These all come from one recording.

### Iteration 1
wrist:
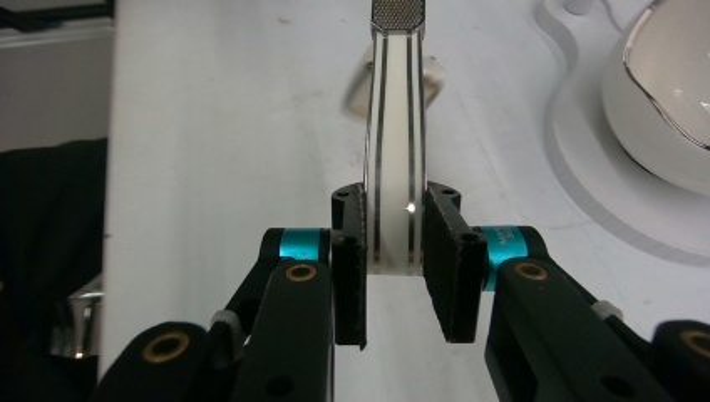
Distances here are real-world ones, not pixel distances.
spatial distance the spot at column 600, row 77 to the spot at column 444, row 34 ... 12.7 cm.

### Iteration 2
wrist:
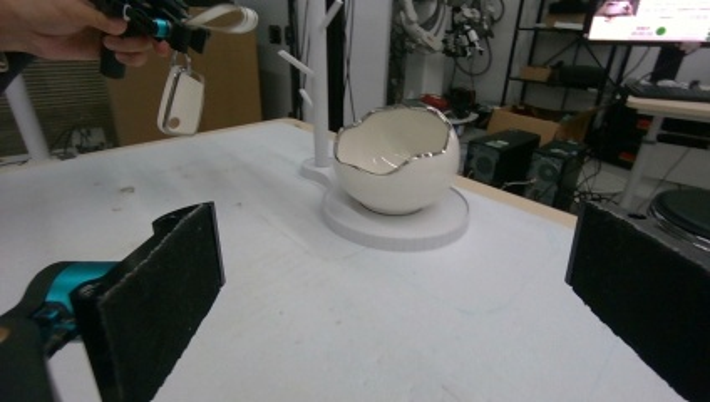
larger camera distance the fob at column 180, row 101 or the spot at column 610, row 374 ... The fob at column 180, row 101.
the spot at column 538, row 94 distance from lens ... 293.0 cm.
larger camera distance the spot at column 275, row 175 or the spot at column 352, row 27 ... The spot at column 352, row 27.
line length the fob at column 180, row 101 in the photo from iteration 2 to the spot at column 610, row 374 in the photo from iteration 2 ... 40.5 cm.
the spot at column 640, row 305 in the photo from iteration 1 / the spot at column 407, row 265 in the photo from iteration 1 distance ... 20.3 cm.

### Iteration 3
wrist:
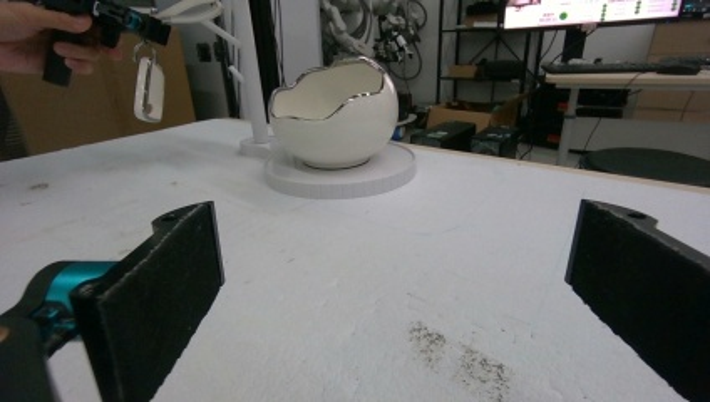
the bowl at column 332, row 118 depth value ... 32.6 cm.
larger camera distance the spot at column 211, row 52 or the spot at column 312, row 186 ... The spot at column 211, row 52.
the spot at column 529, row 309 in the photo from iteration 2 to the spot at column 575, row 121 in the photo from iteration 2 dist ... 240.3 cm.
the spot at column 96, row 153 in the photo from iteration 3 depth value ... 54.0 cm.
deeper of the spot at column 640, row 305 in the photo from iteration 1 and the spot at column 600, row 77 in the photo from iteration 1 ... The spot at column 600, row 77 in the photo from iteration 1.
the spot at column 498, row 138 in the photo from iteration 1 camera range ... 26.6 cm.
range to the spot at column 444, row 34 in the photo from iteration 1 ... 31.6 cm.
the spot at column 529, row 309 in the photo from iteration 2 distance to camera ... 28.4 cm.
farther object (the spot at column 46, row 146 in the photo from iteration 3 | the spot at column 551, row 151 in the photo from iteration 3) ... The spot at column 551, row 151 in the photo from iteration 3.
